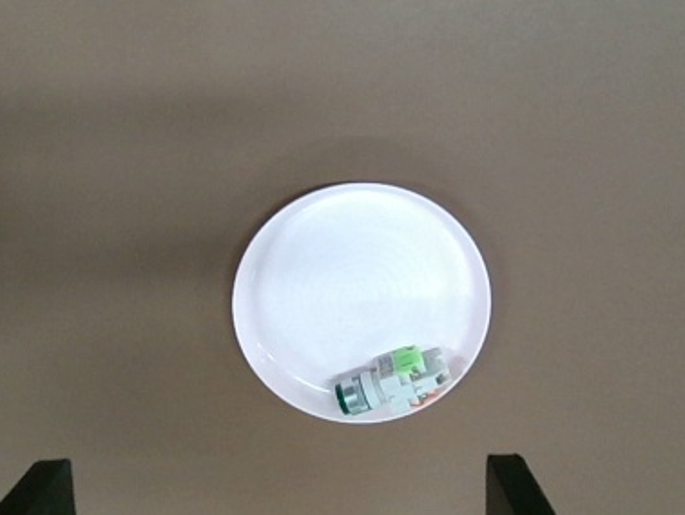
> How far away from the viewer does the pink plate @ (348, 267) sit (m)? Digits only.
0.510
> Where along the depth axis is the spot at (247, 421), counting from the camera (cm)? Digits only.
55.6
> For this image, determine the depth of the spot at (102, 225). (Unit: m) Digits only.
0.502
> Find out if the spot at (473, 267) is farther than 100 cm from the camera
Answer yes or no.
no
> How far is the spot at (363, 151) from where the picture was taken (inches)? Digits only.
19.2
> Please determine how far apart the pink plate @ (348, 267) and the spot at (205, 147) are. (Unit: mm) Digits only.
133
